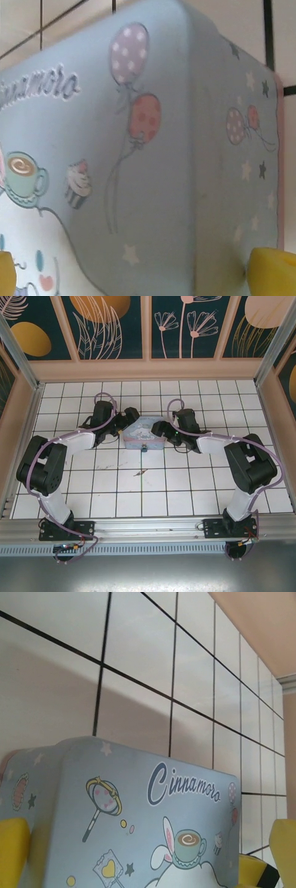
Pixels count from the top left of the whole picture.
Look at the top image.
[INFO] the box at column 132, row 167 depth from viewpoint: 8.0 centimeters
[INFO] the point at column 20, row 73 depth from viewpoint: 12.6 centimeters
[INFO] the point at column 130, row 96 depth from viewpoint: 8.1 centimeters
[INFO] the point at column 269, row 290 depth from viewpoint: 8.3 centimeters
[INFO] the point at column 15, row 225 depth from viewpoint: 12.1 centimeters
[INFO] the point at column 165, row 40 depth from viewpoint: 7.5 centimeters
